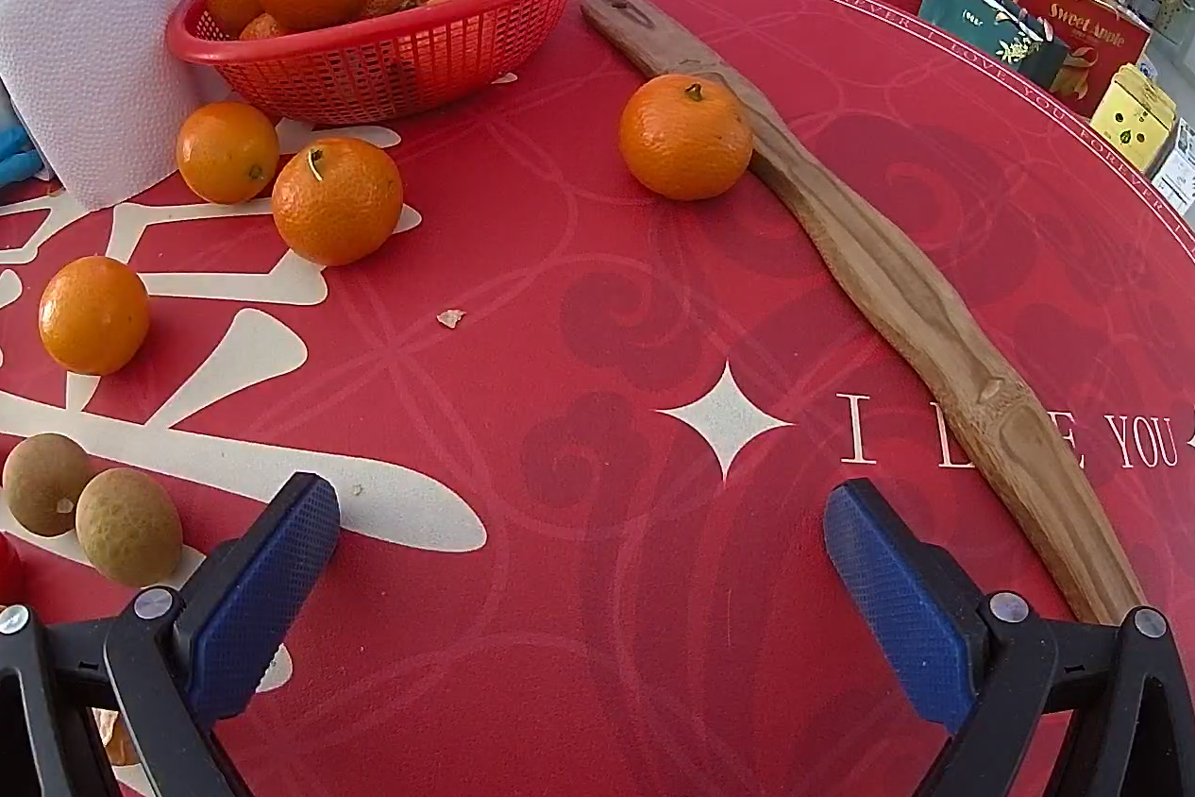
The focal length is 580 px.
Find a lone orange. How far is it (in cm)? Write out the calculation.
Location: (684, 136)
Edges: (618, 137), (752, 137)
Span in the image = 752 - 618 = 134 px
Actual span ≈ 3.7 cm
Depth = focal length · actual span / span in the image = 580 · 3.7 / 134 = 16.0 cm
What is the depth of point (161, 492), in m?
0.098
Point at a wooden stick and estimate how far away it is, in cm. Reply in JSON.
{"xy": [885, 273], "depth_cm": 14.1}
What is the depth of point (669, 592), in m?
0.103
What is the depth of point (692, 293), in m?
0.146
